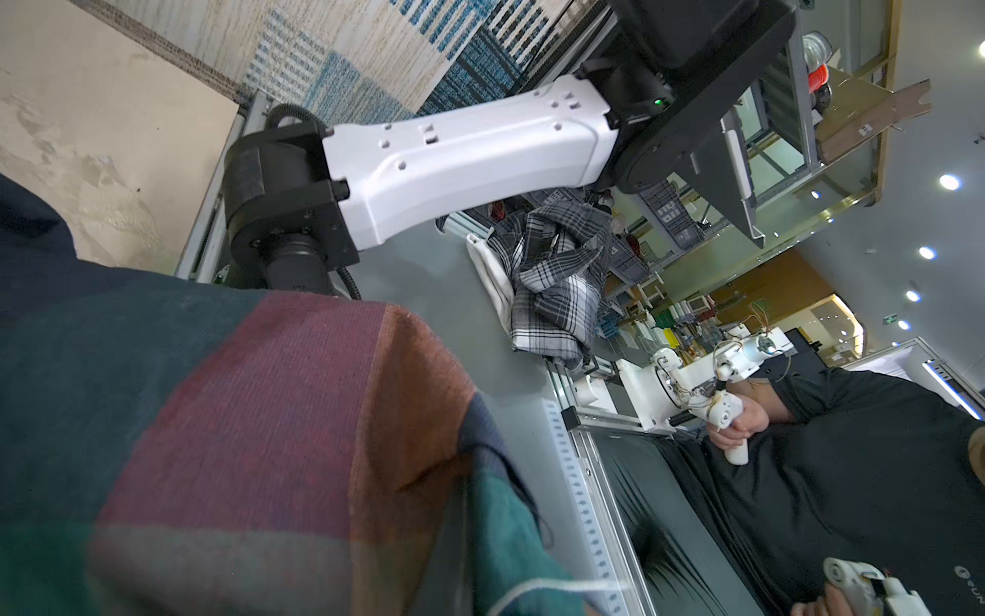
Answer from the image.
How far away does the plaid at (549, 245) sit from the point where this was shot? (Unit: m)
That's 0.58 m.

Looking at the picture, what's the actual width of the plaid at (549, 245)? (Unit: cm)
About 17 cm, judging by the image.

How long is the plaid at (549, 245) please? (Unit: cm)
It comes to about 24 cm.

